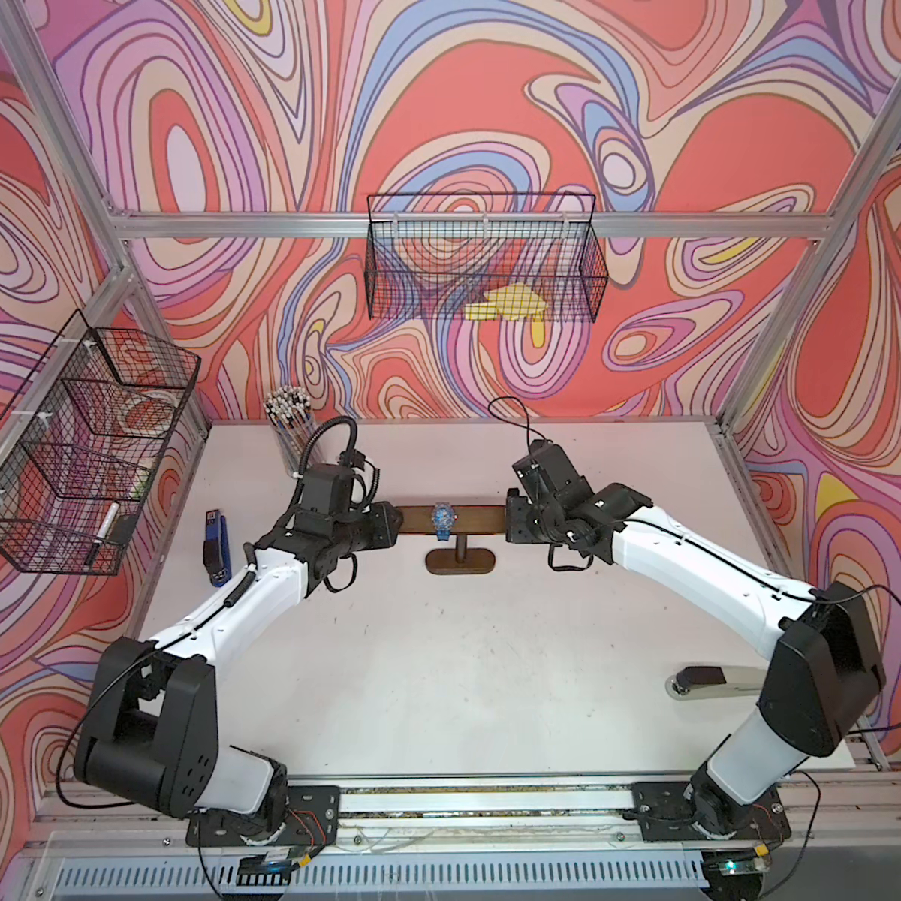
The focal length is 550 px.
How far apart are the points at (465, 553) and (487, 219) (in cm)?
56.0
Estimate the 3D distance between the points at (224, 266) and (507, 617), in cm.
79.4
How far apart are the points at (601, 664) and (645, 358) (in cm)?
63.3
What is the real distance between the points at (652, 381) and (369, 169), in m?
0.715
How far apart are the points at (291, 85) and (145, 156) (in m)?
0.254
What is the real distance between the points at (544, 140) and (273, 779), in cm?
96.7
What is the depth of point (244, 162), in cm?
86.0
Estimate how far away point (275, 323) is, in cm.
107.9
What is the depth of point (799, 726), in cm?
46.9
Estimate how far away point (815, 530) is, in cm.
98.5
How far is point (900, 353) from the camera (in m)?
0.793
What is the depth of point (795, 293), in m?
1.003
